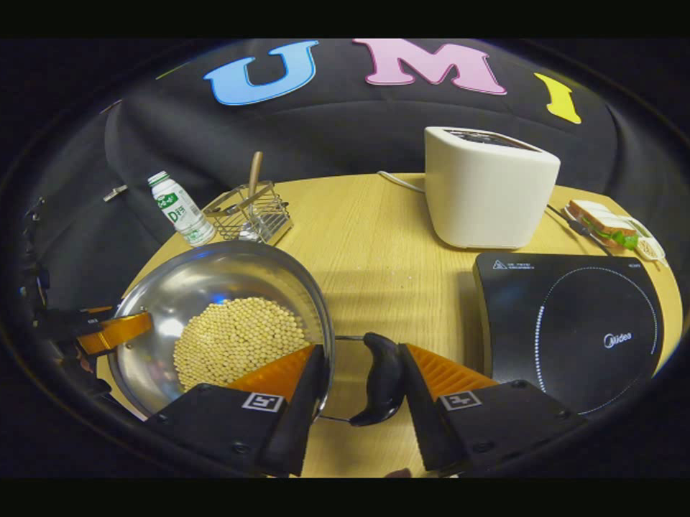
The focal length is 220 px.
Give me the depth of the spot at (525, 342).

10.6 cm, roughly.

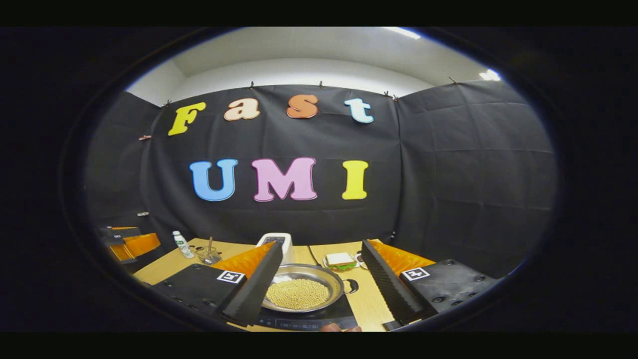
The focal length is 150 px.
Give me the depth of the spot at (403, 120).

78.9 cm, roughly.

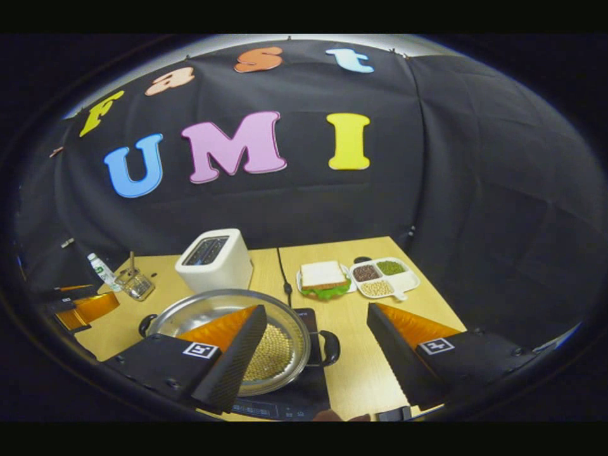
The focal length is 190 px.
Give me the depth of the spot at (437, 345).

5.5 cm, roughly.

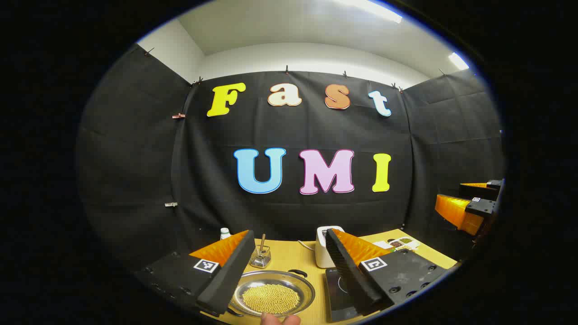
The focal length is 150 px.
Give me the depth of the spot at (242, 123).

86.2 cm, roughly.

